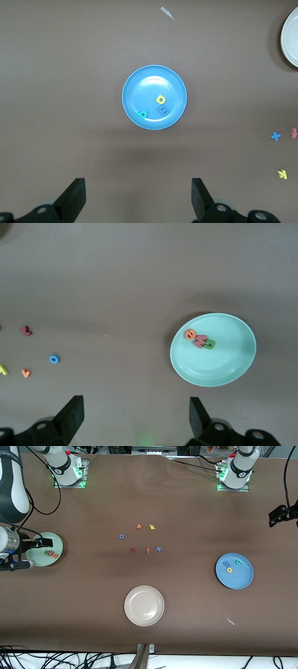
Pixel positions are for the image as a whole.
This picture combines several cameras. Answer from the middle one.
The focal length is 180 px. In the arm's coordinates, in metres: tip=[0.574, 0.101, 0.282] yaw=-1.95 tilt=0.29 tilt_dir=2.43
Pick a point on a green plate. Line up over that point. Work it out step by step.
Green plate: pixel (223, 362)
Going straight down, the gripper lands at: (155, 314)
Offset right in the picture ≈ 0.173 m
Offset up in the picture ≈ -0.125 m
Picture right, in the arm's axes = (cos(yaw), sin(yaw)) = (cos(-1.95), sin(-1.95)) = (-0.370, -0.929)
Picture up, in the arm's axes = (-sin(yaw), cos(yaw)) = (0.929, -0.370)
Move = offset right × picture right + offset up × picture up = 0.173 × (-0.370, -0.929) + (-0.125) × (0.929, -0.370) = (-0.180, -0.114) m
New position = tip + move = (0.574, 0.101) + (-0.180, -0.114) = (0.394, -0.013) m
Length of the move = √((-0.180)² + (-0.114)²) = 0.213 m
Lined up already (within 0.02 m)? 0.213 ≥ 0.02, so no
